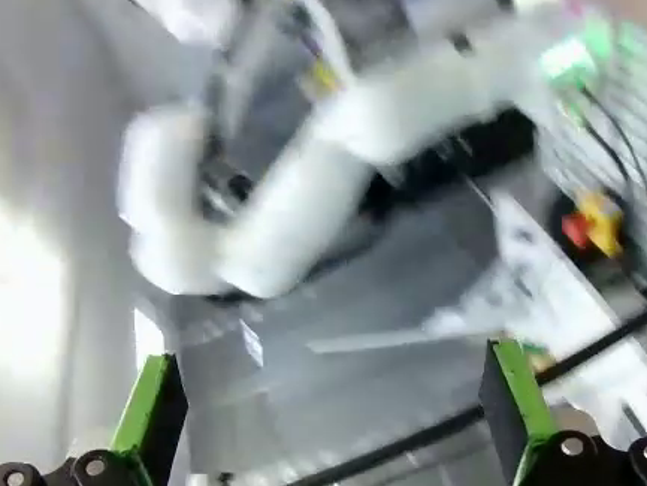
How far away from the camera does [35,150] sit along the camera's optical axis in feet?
9.629

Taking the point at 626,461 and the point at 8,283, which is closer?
the point at 626,461

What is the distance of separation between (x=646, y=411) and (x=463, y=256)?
9.284ft

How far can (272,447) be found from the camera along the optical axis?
114.54 inches

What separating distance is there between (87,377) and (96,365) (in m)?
0.136

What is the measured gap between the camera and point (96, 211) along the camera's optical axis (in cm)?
347.6

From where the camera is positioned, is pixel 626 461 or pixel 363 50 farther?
pixel 363 50

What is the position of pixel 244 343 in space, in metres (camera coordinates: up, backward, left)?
(-0.656, -3.480, 0.513)

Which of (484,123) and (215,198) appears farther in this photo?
(484,123)

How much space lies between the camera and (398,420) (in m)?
2.830

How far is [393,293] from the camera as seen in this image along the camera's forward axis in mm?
3486

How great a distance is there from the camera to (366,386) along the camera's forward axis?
3.041m

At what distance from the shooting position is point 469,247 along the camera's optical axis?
356.3 cm

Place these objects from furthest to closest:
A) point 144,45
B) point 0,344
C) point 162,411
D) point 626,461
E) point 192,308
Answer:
point 144,45 → point 192,308 → point 0,344 → point 162,411 → point 626,461

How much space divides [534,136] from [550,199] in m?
1.436

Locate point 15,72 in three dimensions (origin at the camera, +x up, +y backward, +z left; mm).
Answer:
(1089, -2986, 1979)

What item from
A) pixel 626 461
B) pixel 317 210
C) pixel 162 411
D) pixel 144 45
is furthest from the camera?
pixel 144 45

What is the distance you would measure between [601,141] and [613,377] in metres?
0.434

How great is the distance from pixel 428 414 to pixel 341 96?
243.6 centimetres

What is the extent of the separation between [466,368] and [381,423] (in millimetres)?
564

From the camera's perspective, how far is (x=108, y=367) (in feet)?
9.114

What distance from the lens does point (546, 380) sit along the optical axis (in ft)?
1.713

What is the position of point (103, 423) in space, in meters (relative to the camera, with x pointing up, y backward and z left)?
(-0.921, -2.480, 1.095)
